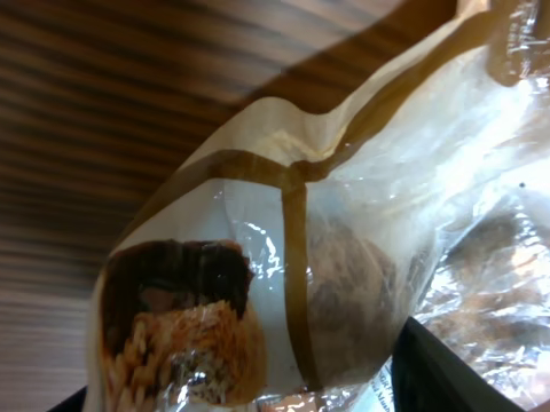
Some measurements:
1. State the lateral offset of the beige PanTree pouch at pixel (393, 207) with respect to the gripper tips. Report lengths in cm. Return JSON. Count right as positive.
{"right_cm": 2.8}
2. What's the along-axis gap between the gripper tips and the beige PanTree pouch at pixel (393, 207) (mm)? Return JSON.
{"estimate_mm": 11}
